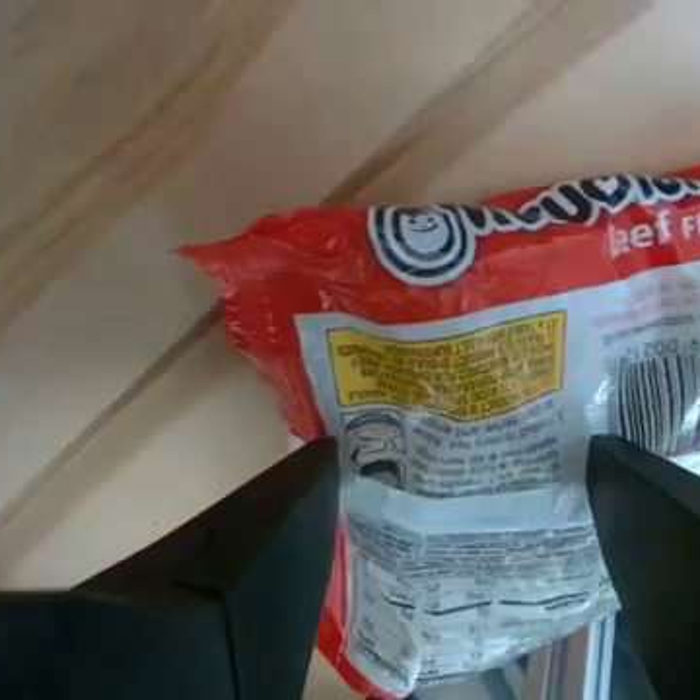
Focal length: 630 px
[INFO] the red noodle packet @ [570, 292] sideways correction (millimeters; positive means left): -14
